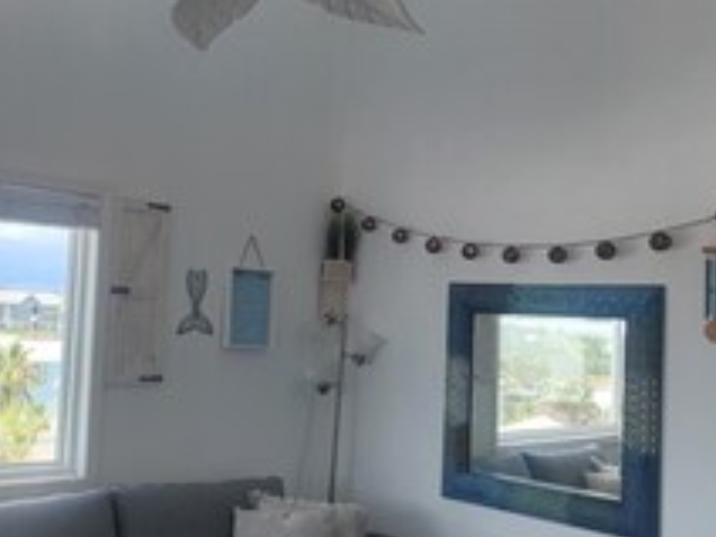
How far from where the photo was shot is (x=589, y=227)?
413 centimetres

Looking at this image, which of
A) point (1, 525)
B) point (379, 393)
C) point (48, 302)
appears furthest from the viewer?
point (379, 393)

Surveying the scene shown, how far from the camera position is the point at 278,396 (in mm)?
4750

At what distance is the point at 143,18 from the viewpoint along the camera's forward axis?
418cm

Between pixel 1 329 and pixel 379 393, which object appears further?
pixel 379 393

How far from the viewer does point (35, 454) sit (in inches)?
156

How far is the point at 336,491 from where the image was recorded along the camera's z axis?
482cm

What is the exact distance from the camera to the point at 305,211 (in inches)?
192

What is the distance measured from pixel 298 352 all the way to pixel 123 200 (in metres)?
1.23

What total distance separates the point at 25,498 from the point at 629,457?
232cm

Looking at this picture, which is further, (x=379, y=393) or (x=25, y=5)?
(x=379, y=393)

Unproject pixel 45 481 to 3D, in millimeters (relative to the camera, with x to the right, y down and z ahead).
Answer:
(-1265, 858, 3873)

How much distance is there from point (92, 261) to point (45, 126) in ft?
1.94

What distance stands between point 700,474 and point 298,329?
1898mm

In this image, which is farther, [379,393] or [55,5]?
[379,393]

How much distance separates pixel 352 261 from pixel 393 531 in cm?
128

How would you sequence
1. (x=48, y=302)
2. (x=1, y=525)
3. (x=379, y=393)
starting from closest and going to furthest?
(x=1, y=525) < (x=48, y=302) < (x=379, y=393)

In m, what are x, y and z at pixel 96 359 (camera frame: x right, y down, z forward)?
(-1.09, 0.38, 4.01)

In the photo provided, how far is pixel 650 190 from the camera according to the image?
13.0ft

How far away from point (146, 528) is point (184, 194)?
1454 millimetres

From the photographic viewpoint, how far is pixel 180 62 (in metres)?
4.33

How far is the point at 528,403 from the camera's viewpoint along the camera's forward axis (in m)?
4.35

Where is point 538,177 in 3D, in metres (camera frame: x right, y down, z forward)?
(0.72, -0.38, 4.30)
